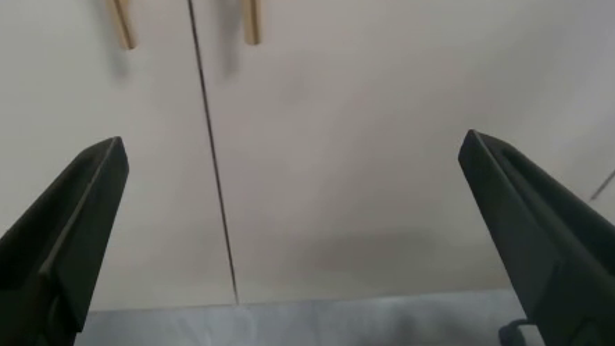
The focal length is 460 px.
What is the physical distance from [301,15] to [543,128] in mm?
256

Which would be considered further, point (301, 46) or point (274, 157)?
point (274, 157)

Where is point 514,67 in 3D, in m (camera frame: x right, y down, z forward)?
(0.158, -0.081, 0.358)

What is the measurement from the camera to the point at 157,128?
35.9 cm

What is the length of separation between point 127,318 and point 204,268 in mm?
288

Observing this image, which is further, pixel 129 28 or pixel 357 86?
pixel 357 86

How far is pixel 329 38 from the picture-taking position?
313 mm

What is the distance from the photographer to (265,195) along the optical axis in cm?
44.8

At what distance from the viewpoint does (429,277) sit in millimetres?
645

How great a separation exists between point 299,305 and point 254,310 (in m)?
0.077

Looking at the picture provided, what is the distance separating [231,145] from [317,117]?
0.078m

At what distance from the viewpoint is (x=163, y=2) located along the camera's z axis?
275 mm

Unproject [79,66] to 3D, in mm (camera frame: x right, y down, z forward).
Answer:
(-162, -76, 303)

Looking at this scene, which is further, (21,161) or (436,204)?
(436,204)

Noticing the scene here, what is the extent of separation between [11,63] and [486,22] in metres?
0.334

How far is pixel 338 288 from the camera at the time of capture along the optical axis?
639mm

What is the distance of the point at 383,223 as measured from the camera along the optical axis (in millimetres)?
516

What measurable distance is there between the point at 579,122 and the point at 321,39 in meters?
0.262

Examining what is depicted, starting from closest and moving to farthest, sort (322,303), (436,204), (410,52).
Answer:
(410,52)
(436,204)
(322,303)

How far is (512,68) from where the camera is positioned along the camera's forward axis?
35.9 cm

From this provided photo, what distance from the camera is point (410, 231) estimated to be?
1.758 feet

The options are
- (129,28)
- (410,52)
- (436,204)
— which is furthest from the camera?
(436,204)

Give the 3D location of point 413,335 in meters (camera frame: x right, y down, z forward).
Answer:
(0.171, 0.266, 0.753)
